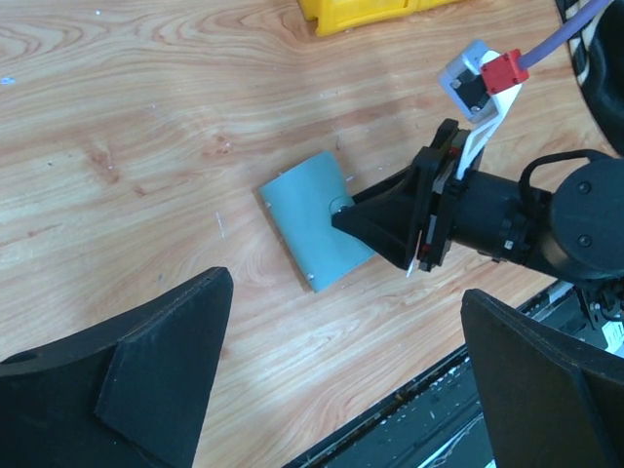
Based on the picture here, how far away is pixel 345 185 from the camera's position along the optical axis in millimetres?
379

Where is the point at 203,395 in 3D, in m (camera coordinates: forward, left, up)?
(0.126, 0.032, -0.048)

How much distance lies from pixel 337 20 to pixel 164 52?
152 millimetres

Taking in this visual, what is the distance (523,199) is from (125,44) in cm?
31.9

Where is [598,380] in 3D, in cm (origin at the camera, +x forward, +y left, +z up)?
(6.5, -4.7, -2.4)

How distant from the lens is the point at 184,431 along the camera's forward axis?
113mm

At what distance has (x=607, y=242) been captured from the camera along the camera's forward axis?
193 mm

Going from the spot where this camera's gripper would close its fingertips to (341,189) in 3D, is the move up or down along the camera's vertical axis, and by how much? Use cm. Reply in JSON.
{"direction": "up", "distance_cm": 5.9}

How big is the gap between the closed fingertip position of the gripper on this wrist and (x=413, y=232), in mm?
170

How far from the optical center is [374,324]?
1.333 feet

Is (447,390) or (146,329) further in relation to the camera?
(447,390)

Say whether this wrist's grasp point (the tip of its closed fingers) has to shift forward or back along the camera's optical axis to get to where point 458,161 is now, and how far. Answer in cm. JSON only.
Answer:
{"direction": "forward", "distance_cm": 12.5}

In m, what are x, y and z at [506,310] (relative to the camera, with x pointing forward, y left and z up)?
(0.109, -0.052, -0.021)

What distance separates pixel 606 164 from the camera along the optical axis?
196mm

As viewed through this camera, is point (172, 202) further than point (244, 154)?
No

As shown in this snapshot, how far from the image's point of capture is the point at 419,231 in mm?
306

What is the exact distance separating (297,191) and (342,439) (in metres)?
0.230

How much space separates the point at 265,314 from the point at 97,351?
0.289 metres

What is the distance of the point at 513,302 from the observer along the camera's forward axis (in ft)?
1.589

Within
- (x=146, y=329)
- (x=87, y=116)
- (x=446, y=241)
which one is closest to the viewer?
(x=146, y=329)

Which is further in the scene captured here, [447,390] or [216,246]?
[447,390]

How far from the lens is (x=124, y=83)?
0.335 meters

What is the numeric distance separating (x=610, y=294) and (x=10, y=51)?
2.273 ft

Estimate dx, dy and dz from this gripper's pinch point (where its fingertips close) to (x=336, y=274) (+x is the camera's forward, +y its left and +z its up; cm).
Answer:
(22.4, -1.2, -1.6)

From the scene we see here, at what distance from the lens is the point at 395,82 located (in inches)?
17.27

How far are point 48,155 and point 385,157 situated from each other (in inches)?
11.32

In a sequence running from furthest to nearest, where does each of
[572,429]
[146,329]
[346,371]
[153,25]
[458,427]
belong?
1. [458,427]
2. [346,371]
3. [153,25]
4. [146,329]
5. [572,429]
